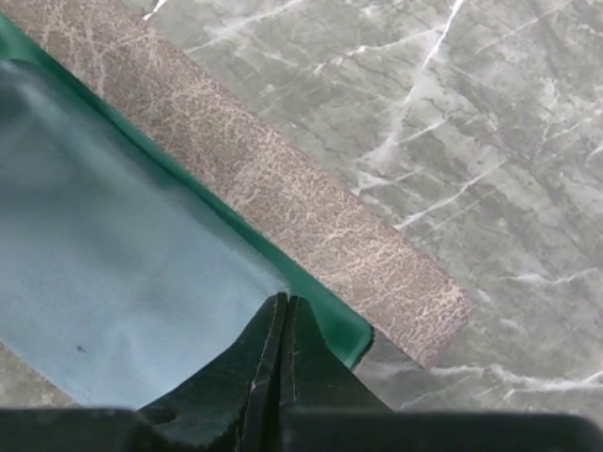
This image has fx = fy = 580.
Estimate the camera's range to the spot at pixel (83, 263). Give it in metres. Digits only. 0.165
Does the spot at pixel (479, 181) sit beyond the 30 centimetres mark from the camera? no
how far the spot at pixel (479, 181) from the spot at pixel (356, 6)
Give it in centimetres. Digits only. 7.4
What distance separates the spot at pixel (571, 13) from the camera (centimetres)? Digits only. 20.6
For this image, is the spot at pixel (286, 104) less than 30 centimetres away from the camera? yes
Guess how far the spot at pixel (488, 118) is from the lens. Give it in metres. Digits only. 0.199
